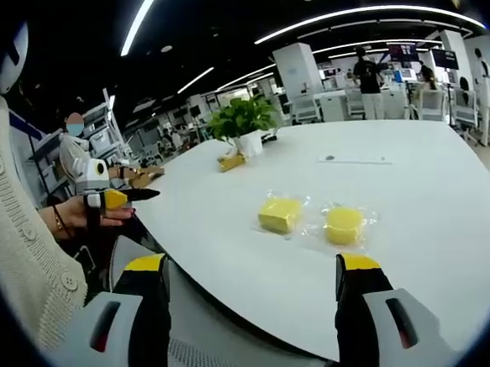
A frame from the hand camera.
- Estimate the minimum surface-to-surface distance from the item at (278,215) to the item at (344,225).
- 7.8 cm.
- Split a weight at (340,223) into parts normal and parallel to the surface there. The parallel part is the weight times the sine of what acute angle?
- 4 degrees.
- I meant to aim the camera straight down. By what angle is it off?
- 65 degrees.
